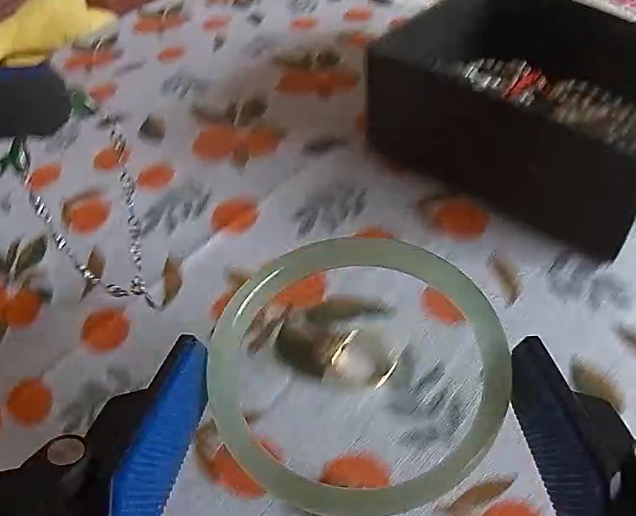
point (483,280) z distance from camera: 20 cm
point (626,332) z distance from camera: 17 cm
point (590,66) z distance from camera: 26 cm
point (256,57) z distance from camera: 32 cm
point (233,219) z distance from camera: 23 cm
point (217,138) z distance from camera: 27 cm
